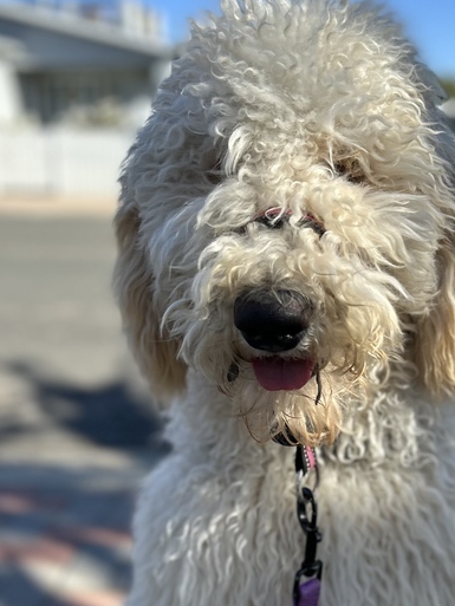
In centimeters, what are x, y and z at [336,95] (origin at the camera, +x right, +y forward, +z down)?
(17, 140, -32)

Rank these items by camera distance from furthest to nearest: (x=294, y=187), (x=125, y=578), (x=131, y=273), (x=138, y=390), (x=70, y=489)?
(x=138, y=390) > (x=70, y=489) > (x=125, y=578) > (x=131, y=273) > (x=294, y=187)

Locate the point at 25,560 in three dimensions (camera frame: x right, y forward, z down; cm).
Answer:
(-82, 361, 105)

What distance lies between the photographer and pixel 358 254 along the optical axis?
137 centimetres

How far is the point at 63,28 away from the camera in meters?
25.2

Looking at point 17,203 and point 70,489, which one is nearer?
point 70,489

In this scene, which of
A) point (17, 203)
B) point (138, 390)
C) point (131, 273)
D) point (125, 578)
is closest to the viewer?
point (131, 273)

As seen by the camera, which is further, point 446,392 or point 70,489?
point 70,489

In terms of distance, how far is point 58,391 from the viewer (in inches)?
235

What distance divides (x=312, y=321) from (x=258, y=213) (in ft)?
0.69

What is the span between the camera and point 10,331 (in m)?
7.71

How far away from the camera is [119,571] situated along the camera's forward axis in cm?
352

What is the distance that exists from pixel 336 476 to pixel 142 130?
0.71 meters

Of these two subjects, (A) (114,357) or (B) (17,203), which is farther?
(B) (17,203)

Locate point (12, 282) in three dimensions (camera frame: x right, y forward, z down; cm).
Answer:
(-233, 994, -20)

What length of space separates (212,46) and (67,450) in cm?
375

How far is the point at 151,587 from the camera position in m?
1.70

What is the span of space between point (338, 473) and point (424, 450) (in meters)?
0.17

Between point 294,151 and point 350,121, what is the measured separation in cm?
10

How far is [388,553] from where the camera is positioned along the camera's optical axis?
1.57 m

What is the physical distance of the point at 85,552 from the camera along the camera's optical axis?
12.0 ft

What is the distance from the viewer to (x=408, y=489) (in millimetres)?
1588

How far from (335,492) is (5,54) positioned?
2545 cm
